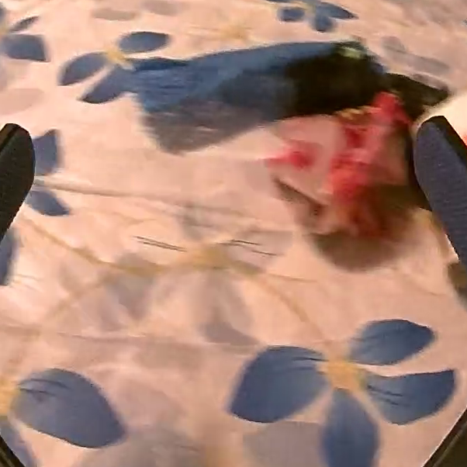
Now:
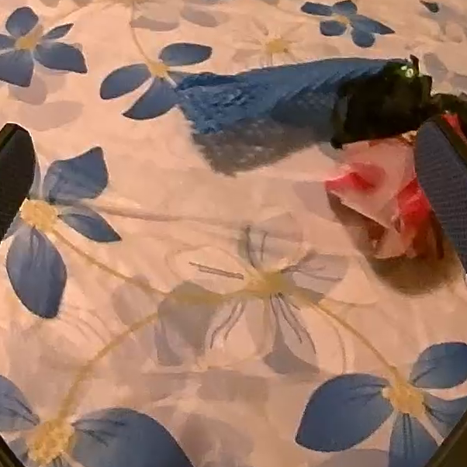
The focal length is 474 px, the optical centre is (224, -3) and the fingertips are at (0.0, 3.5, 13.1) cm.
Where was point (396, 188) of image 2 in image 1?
[327, 163]
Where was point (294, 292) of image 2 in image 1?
[233, 265]
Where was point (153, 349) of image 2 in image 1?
[94, 315]
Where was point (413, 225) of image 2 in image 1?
[347, 200]
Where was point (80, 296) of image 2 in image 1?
[29, 266]
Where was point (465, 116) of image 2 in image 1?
[411, 95]
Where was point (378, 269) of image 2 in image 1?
[320, 245]
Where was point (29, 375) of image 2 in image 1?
out of view
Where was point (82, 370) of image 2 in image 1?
[27, 333]
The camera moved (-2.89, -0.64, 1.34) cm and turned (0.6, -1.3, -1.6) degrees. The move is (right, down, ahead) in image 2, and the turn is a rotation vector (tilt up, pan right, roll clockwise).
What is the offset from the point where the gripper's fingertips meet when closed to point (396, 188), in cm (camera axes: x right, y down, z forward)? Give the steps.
In image 1: (327, 163)
Lens distortion: too large to triangulate
Depth by eye: about 20.0 cm
Right of the camera: about 8.1 cm
Down from the camera: about 9.0 cm
Offset = (right, down, depth) - fingertips = (8.1, 9.0, 20.0) - (0.0, 3.5, 13.1) = (8.1, 5.5, 6.9) cm
Between the fingers? no
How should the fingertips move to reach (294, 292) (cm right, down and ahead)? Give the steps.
In image 1: (233, 265)
Lens distortion: too large to triangulate
Depth by eye: about 19.8 cm
Right of the camera: about 3.4 cm
Down from the camera: about 14.5 cm
Offset = (right, down, depth) - fingertips = (3.4, 14.5, 19.8) - (0.0, 3.5, 13.1) = (3.4, 11.0, 6.7) cm
Between the fingers? no
